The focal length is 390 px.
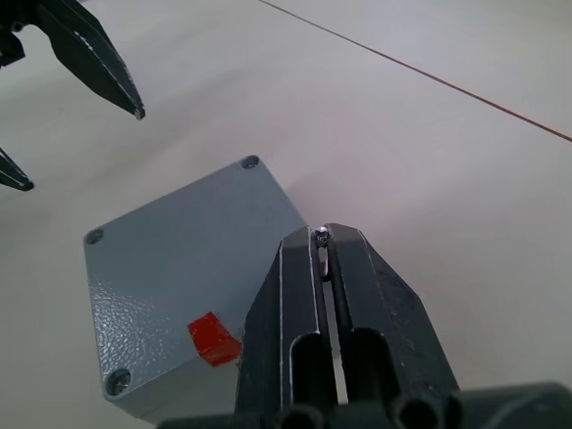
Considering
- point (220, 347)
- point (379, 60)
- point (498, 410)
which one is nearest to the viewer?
point (498, 410)

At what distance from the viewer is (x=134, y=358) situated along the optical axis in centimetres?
10.6

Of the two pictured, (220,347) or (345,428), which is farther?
(220,347)

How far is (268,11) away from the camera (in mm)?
424

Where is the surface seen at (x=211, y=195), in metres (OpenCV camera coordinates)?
(-0.028, -0.007, 0.144)

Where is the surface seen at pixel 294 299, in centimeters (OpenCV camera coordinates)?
(0.2, 1.6, 7.1)

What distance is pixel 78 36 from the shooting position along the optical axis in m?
0.164

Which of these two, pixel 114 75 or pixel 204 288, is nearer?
pixel 204 288

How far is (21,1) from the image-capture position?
0.535 feet

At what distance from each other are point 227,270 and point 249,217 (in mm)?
22

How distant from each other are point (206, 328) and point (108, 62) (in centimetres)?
12.2

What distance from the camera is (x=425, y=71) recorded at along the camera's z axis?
0.296 meters

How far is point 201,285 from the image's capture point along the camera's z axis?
11.9cm

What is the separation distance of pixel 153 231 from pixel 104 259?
0.061 ft

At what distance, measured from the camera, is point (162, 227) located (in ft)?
0.452

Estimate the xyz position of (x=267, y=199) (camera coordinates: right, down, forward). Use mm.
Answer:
(-7, -5, 139)

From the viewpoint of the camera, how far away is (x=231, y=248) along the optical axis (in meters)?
0.127

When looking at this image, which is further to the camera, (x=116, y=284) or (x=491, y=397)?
(x=116, y=284)

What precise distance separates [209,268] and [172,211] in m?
0.032

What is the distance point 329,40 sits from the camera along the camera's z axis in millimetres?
359

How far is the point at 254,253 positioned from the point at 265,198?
0.024 metres

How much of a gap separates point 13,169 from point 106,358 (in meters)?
0.111

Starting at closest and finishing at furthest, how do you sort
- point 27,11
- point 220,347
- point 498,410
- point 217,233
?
point 498,410, point 220,347, point 217,233, point 27,11
